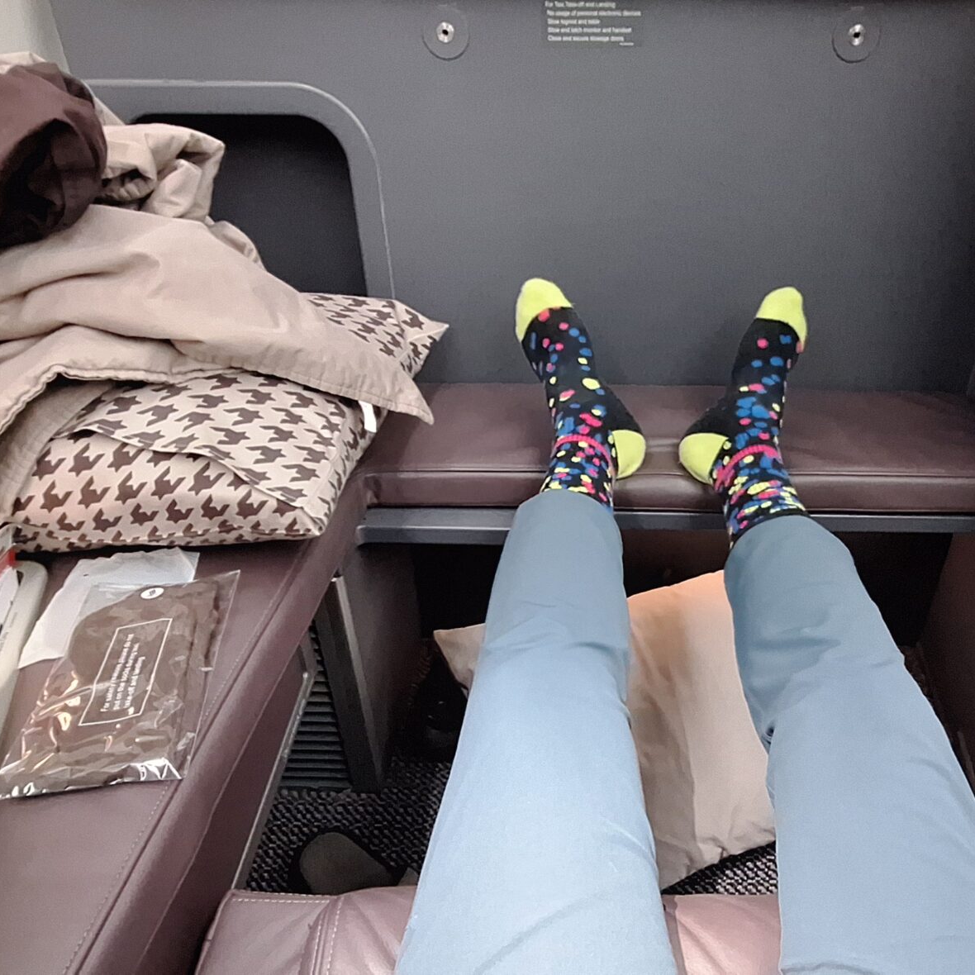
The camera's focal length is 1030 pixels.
* **range the leather seat cushion at (x=817, y=454) to the plastic wrapped packet at (x=121, y=692) (mm):** 724
* **straight-line distance the folded beige blanket at (x=144, y=324) to the white pillow at (x=683, y=726) (mm):** 667
* **the white pillow at (x=683, y=726) vs the folded beige blanket at (x=144, y=324) farther:** white pillow
